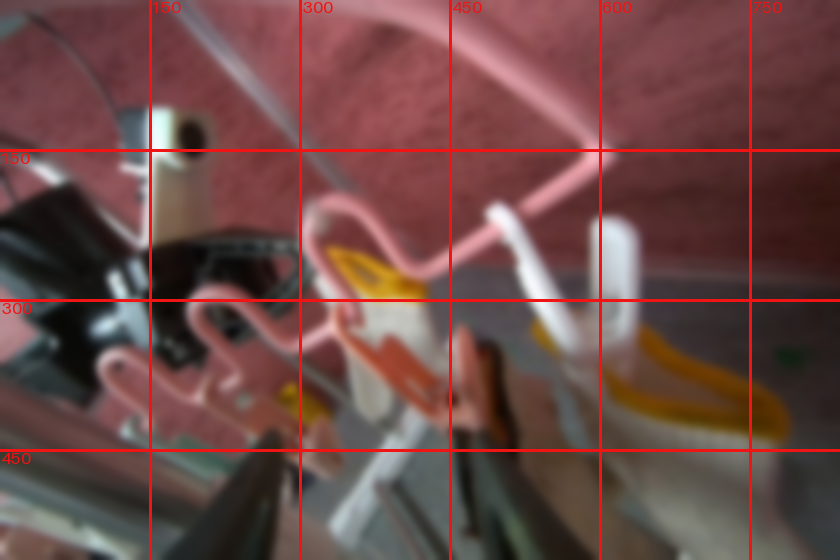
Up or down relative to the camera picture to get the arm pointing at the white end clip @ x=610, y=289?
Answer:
up
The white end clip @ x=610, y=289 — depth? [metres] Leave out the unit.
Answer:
0.101
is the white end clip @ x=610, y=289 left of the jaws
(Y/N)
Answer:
N.
